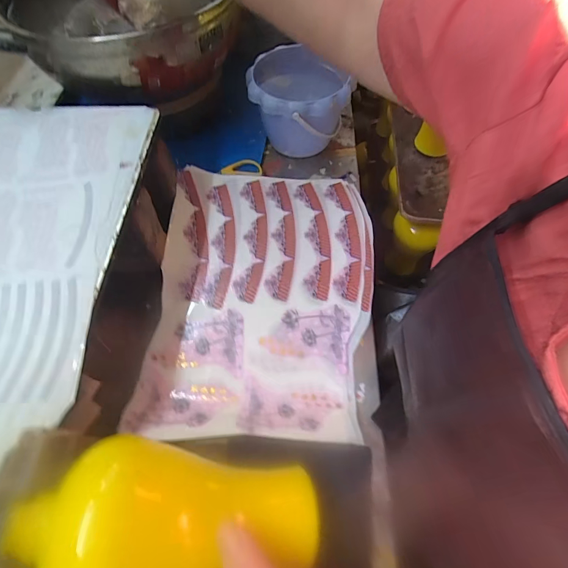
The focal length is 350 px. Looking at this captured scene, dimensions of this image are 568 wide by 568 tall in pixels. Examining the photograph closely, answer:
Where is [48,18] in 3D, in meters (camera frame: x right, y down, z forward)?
(-0.371, -0.418, 0.546)

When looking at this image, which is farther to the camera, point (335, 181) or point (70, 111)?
point (335, 181)

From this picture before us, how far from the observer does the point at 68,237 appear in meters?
0.35

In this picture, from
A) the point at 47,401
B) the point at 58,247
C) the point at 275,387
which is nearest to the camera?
the point at 47,401

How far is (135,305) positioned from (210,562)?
305 mm

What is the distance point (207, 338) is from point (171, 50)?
359 millimetres

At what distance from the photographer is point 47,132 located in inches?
16.69

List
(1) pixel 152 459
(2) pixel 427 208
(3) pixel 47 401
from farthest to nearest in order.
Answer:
(2) pixel 427 208
(3) pixel 47 401
(1) pixel 152 459

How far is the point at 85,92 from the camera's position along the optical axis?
0.50 metres

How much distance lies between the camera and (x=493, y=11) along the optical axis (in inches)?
8.89

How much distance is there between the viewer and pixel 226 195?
542mm

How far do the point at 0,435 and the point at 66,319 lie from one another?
0.318 ft

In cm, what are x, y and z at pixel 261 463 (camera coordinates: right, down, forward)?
(-1.9, 14.7, 28.4)

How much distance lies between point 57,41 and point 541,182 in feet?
1.70

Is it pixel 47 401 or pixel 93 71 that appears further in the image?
pixel 93 71

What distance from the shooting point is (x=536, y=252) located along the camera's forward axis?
0.22m

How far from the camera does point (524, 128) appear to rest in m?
0.22

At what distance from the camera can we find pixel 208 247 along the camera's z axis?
50.0 centimetres

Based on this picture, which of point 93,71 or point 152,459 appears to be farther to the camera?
point 93,71

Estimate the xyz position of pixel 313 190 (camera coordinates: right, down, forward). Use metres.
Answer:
(0.047, -0.149, 0.552)

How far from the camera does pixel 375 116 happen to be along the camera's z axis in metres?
1.11

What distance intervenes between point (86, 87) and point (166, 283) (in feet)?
0.97

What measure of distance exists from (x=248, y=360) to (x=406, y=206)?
1.337 ft
